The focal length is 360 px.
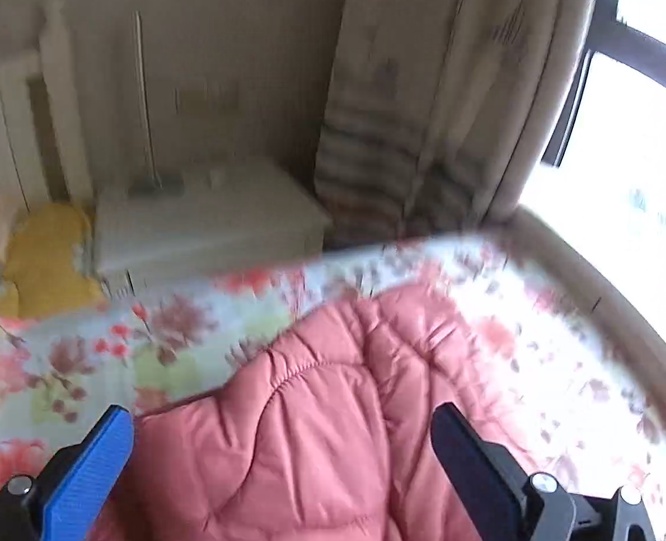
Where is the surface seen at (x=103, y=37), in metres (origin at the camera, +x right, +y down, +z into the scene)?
(-0.500, -0.574, 0.587)

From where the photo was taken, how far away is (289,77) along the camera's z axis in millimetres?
919

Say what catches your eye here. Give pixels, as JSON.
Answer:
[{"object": "pink padded jacket", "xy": [312, 479]}]

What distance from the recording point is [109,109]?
0.704m

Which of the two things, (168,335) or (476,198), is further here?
(476,198)

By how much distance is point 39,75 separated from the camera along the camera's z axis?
0.527 m

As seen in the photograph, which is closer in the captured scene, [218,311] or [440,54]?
[218,311]

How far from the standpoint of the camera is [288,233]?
0.757 metres

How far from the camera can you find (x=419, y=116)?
2.293 feet

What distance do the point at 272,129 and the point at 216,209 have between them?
0.367 m

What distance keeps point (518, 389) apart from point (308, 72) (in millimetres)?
950

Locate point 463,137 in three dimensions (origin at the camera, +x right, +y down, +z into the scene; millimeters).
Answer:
(256, -258, 632)

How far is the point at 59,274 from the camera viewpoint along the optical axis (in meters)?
0.551

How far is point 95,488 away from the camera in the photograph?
6.6 cm

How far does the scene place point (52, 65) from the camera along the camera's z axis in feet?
1.722

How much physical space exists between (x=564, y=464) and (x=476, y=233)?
0.392 metres

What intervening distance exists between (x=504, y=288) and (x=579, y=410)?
0.663 feet

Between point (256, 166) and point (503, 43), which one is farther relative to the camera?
point (256, 166)
